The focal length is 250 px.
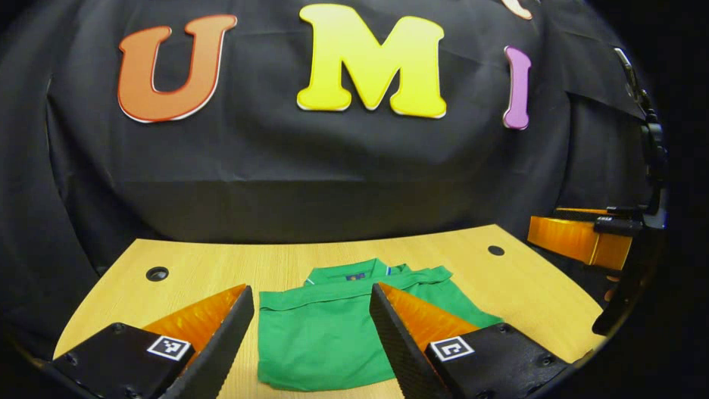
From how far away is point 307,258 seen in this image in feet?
1.68

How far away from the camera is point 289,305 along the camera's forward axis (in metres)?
0.37

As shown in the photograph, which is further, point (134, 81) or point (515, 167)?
point (515, 167)

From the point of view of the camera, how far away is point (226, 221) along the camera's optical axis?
0.51 m

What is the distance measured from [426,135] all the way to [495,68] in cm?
35.4

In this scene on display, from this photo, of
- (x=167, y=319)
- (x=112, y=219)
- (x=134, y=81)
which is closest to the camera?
(x=167, y=319)

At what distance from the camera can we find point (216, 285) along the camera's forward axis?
1.235 ft

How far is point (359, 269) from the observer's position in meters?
0.48

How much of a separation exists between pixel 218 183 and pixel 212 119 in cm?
16.1

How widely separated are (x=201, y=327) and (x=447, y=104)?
2.074 ft

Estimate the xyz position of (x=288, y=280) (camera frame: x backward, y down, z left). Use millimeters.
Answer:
(-434, 180, 122)

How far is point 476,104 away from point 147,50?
2.787 ft

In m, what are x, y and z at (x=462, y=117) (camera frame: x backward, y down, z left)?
(-0.544, -0.229, -0.283)

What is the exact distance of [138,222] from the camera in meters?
0.44

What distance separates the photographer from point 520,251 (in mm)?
577

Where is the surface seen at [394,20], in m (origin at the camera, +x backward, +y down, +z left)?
(-0.438, -0.497, -0.124)

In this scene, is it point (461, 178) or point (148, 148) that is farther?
point (461, 178)

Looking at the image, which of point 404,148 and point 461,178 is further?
point 461,178

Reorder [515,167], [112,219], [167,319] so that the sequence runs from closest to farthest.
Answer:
[167,319] < [112,219] < [515,167]

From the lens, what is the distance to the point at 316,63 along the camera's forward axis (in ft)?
1.44

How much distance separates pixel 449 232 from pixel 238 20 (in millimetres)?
848

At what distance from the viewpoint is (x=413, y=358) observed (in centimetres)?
7.4

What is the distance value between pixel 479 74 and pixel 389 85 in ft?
0.94
